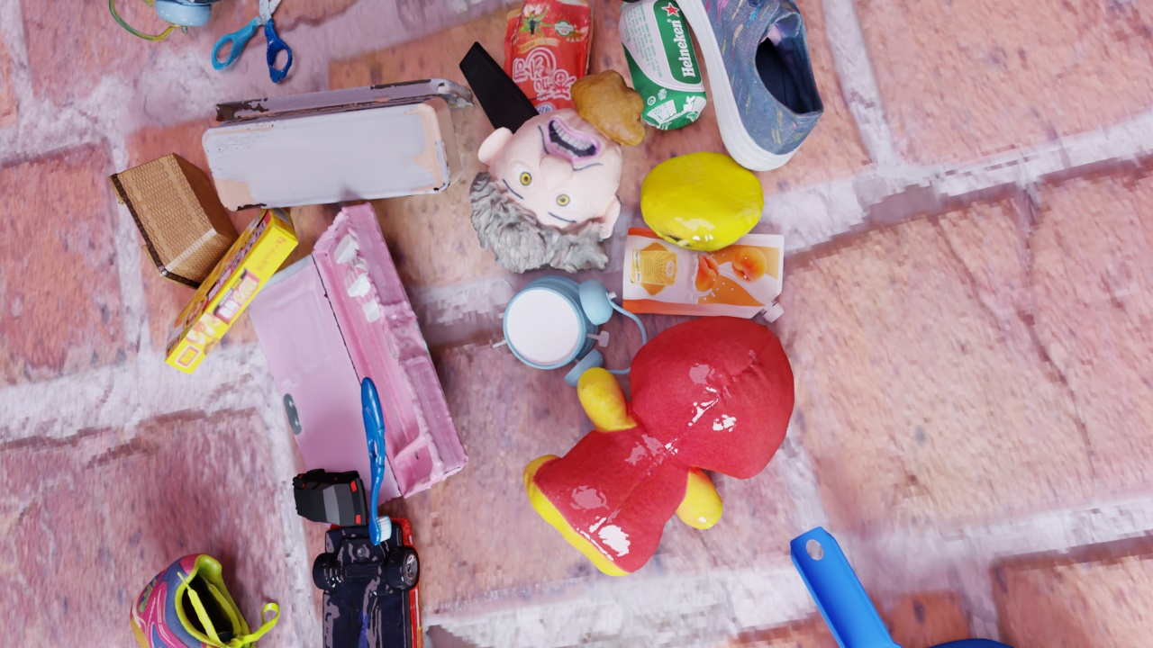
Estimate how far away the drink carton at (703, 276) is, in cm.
64.1
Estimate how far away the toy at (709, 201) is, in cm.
63.0
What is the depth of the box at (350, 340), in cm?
69.8
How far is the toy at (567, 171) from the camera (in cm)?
62.7
